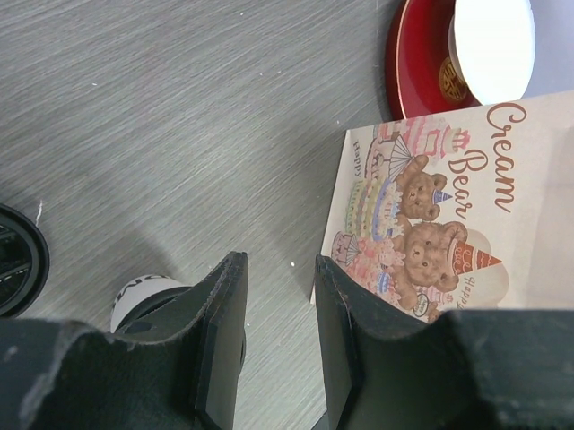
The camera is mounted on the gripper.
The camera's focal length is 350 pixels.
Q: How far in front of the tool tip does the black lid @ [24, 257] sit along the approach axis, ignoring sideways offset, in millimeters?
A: 49 millimeters along the approach axis.
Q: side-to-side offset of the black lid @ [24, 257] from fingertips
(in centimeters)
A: Probably 17.3 centimeters left.
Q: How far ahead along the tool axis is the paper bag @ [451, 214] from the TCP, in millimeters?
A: Estimated 104 millimeters.
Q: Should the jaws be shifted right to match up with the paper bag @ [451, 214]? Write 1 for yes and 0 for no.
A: 1
